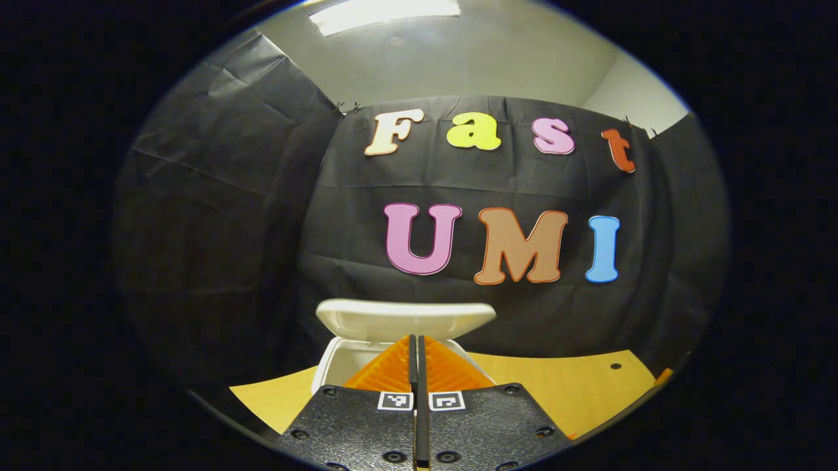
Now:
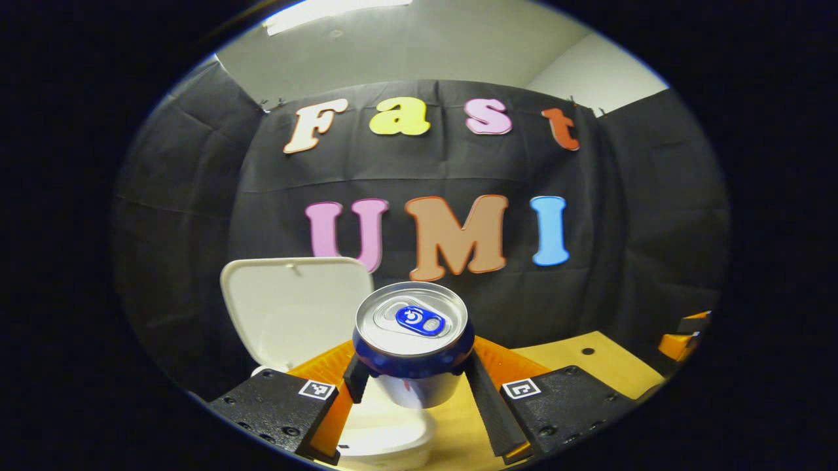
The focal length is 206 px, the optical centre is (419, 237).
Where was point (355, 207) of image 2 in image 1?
[431, 210]
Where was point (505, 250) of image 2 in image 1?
[561, 263]
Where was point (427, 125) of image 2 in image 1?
[498, 142]
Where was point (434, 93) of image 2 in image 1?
[503, 111]
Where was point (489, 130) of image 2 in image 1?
[554, 150]
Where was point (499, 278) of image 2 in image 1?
[553, 289]
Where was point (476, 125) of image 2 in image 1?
[542, 145]
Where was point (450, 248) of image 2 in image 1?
[513, 256]
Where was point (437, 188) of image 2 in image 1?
[507, 201]
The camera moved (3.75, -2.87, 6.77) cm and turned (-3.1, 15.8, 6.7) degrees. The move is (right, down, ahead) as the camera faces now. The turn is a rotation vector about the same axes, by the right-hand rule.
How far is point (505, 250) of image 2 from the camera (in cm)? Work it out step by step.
In image 1: (561, 263)
Lens distortion: too large to triangulate
Estimated depth ≈ 62.3 cm
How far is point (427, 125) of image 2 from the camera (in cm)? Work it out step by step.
In image 1: (498, 142)
Lens distortion: too large to triangulate
Estimated depth ≈ 64.3 cm
